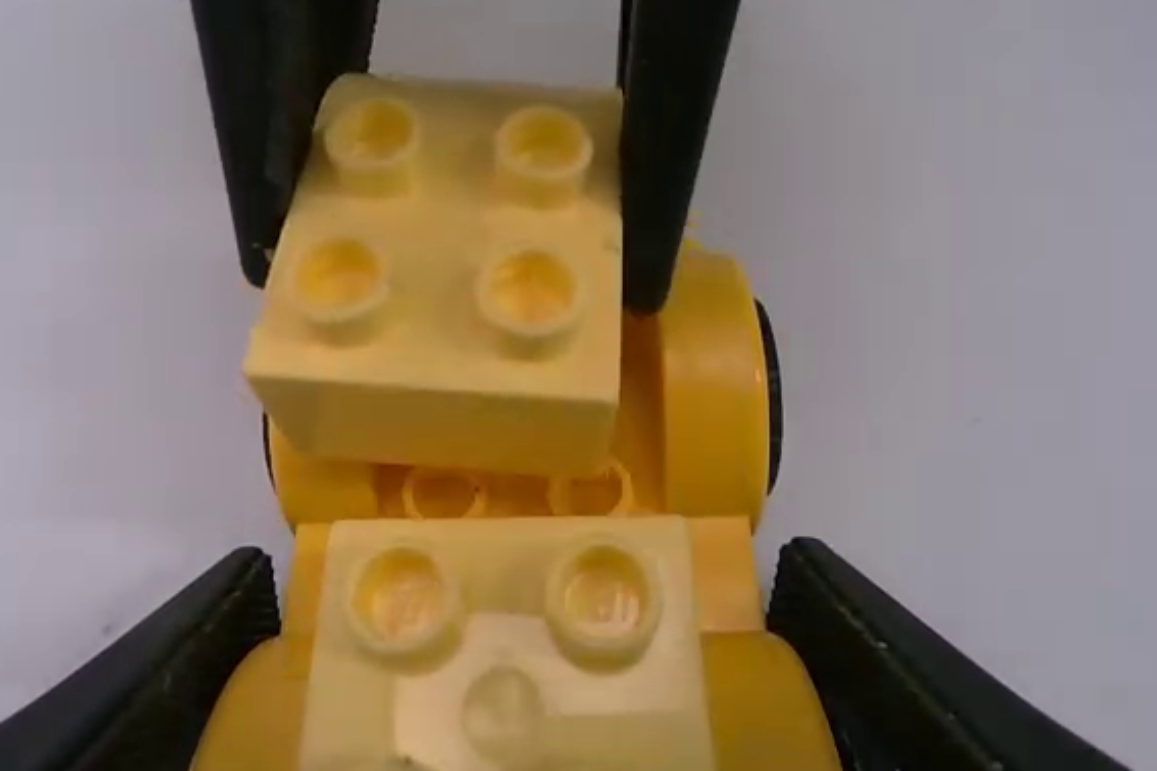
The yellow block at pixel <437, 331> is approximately 31 millimetres in width.
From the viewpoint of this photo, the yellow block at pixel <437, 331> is 68 millimetres away.
